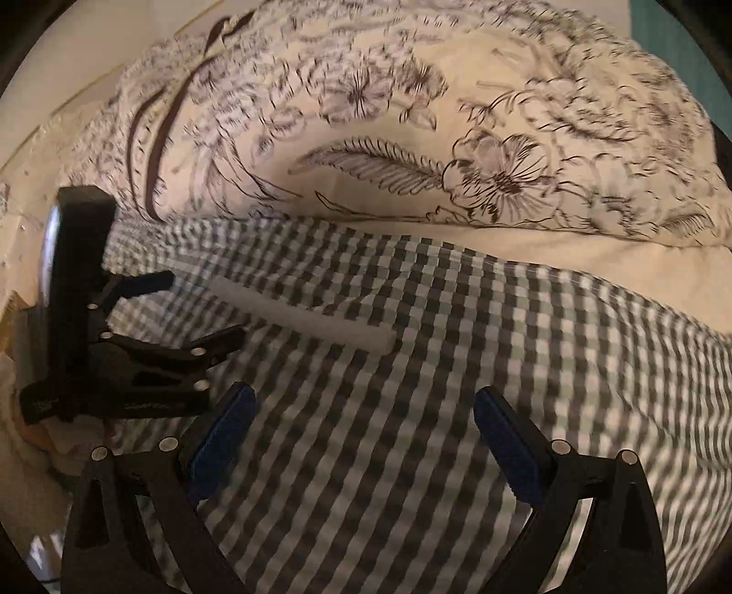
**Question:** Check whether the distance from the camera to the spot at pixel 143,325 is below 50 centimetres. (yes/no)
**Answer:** Yes.

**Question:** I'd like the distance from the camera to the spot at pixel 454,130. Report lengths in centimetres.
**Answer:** 18.8 centimetres.

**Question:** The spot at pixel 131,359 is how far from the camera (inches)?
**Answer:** 4.7 inches.

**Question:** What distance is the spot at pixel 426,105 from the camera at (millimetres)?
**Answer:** 188 millimetres.

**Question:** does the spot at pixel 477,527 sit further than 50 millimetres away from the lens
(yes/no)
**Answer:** Yes.

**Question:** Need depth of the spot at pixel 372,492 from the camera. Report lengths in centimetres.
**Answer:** 13.4 centimetres.

